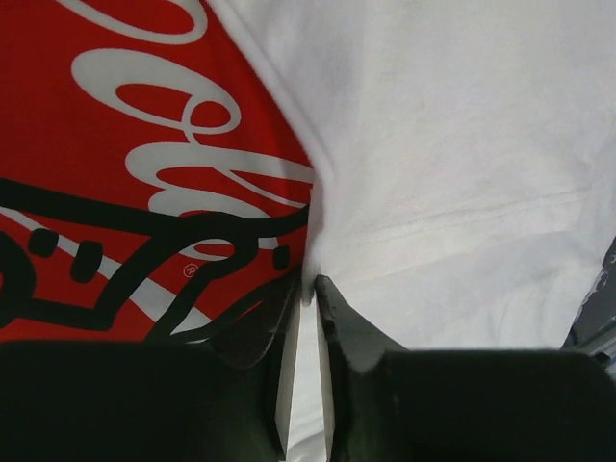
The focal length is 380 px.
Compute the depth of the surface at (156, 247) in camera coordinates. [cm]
It's about 11.6 cm away.
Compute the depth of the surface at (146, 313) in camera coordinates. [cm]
It's about 12.6 cm away.
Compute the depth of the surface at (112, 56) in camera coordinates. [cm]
It's about 8.7 cm away.
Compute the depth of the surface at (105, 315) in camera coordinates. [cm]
It's about 11.9 cm away.
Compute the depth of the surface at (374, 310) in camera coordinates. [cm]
It's about 18.5 cm away.
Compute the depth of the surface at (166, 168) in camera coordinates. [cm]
It's about 10.6 cm away.
